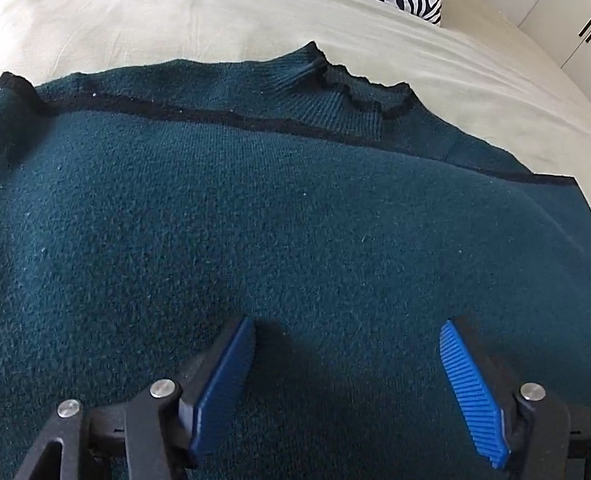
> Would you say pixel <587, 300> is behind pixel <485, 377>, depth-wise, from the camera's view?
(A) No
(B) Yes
(B) Yes
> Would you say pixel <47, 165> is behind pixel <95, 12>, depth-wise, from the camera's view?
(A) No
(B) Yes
(A) No
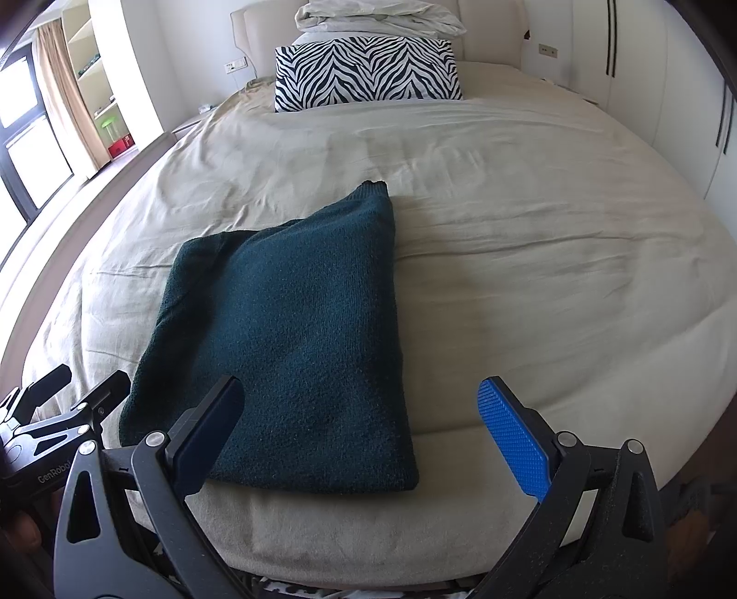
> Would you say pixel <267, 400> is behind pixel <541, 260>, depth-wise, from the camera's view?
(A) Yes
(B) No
(B) No
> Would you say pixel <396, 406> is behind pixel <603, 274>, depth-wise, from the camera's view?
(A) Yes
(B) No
(B) No
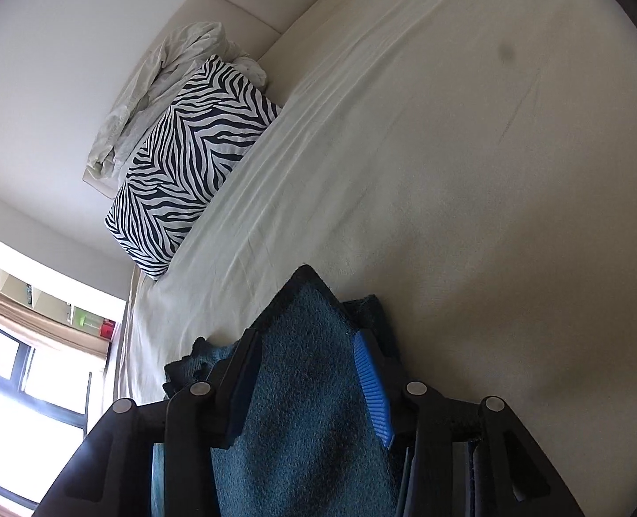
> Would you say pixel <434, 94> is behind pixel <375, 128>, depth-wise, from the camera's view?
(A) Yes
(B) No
(B) No
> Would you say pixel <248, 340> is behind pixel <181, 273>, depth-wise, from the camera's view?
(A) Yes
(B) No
(B) No
